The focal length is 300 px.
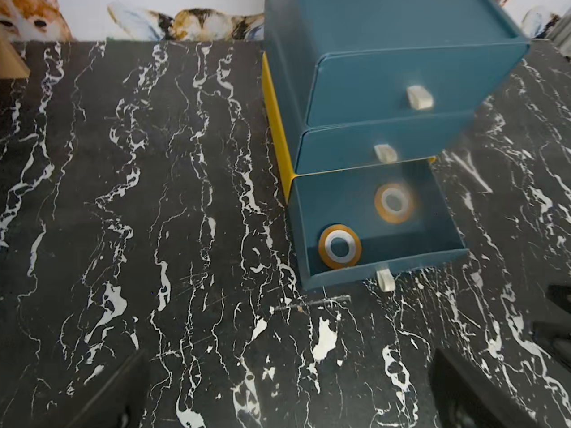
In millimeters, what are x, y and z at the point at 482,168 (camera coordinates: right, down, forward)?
(310, -68, 463)

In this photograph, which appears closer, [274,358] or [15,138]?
[274,358]

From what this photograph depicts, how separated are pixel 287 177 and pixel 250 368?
7.88 inches

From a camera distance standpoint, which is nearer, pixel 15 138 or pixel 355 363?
pixel 355 363

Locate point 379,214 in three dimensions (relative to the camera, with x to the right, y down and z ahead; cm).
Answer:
(12.9, 0.0, 41.0)

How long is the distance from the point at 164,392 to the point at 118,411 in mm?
269

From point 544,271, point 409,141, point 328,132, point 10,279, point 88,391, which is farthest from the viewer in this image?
point 544,271

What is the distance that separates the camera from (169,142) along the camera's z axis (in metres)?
0.429

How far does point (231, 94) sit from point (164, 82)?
0.352 ft

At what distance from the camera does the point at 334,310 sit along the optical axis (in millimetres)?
357

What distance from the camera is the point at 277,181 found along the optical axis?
0.420 meters

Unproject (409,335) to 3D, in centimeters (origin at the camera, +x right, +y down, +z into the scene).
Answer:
(14.4, 13.0, 35.3)

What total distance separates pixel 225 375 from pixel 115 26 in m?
0.550

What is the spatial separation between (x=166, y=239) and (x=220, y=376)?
158 mm

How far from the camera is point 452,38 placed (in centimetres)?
22.5

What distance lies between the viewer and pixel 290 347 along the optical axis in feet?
1.105

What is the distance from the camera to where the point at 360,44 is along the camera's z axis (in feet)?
0.695

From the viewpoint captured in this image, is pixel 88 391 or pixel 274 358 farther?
pixel 274 358

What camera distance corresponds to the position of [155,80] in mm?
473

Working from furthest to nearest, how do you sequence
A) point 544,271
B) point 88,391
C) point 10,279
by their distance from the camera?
point 544,271
point 10,279
point 88,391

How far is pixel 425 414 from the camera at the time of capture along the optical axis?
323 mm

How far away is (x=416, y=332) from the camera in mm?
355

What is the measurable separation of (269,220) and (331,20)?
233 millimetres
